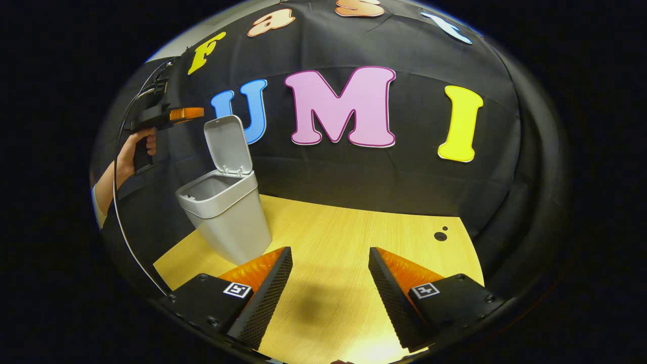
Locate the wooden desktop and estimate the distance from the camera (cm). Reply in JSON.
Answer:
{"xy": [353, 237], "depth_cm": 54.6}

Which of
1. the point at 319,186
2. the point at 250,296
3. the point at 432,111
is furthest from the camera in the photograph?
the point at 319,186

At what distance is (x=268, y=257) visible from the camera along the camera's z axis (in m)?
0.121

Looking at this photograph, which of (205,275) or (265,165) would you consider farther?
(265,165)

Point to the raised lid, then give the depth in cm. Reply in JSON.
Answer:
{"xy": [227, 144], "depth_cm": 40.5}

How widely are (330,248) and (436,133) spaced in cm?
54.7

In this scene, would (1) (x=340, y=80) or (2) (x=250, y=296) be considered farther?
(1) (x=340, y=80)

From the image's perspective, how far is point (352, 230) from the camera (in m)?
0.579

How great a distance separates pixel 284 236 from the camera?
1.895 ft

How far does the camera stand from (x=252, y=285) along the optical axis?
0.254ft

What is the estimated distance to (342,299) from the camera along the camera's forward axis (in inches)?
12.84

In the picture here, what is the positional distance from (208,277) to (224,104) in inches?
32.29

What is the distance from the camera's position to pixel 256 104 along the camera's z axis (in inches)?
20.81

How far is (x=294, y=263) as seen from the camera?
0.458 metres

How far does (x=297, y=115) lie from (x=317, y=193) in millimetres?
379

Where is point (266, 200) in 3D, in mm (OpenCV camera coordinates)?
(-323, 84, 825)

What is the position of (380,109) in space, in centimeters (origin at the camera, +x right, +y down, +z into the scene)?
(16.4, -26.6, 41.7)

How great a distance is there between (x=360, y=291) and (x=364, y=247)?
18.3cm

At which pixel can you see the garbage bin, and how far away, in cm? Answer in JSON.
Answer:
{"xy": [227, 217], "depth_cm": 33.6}

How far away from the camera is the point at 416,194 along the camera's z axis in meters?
0.543
